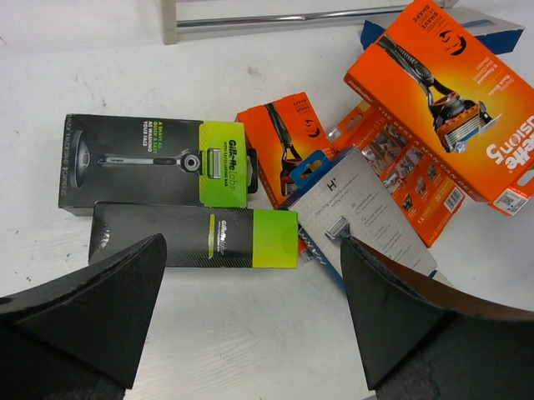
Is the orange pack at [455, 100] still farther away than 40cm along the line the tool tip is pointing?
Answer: nope
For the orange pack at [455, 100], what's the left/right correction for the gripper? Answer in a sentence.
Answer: In the left-right direction, the orange pack at [455, 100] is displaced from the claw by 17.1cm to the right.
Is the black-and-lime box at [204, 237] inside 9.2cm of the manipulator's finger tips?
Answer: nope
